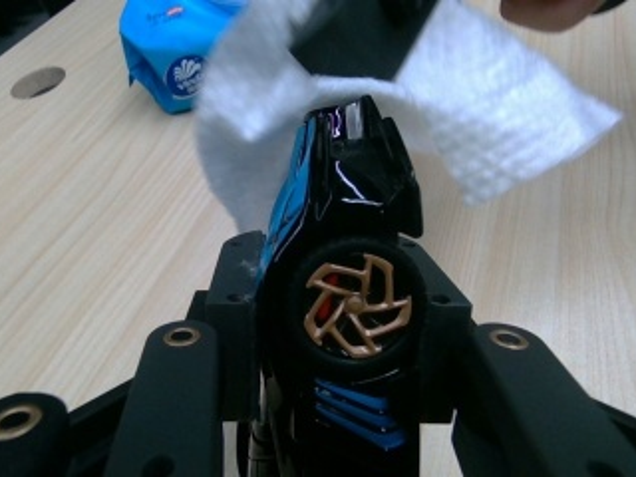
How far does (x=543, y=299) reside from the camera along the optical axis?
0.200 m

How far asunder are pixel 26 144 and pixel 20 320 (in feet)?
0.528

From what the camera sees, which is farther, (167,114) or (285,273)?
(167,114)

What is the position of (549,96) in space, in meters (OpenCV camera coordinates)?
(0.053, -0.033, 0.104)

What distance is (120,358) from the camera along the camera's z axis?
195mm

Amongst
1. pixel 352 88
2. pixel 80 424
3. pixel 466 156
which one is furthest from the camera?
pixel 466 156

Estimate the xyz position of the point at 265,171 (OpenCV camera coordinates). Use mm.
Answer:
(-13, -16, 102)

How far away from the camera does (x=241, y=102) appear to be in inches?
3.71

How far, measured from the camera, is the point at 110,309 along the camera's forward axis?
0.212 meters

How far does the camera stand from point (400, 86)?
0.296ft

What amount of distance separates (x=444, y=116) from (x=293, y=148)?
0.036 meters

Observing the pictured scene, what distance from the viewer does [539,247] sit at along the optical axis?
0.712 feet

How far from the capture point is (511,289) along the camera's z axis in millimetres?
204

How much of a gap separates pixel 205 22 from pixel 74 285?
18.2 centimetres

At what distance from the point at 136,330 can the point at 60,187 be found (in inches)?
5.19

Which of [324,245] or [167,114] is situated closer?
[324,245]

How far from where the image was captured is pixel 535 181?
242mm

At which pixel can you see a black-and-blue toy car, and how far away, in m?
[346, 187], 0.077 m
